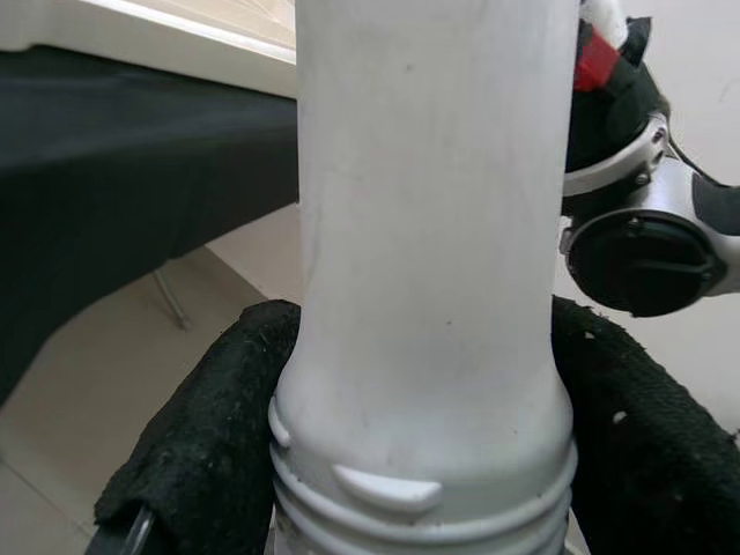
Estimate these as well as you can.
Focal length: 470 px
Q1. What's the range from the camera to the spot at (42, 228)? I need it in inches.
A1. It's about 8.2 inches away.

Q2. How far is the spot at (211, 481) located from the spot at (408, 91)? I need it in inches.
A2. Estimated: 2.0 inches.

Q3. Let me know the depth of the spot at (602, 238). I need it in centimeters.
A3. 22.5 centimeters, roughly.

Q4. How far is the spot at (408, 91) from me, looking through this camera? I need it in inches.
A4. It's roughly 2.2 inches from the lens.

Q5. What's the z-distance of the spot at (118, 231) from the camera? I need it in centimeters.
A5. About 24.4 centimeters from the camera.

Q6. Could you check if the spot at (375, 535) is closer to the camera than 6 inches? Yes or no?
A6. yes

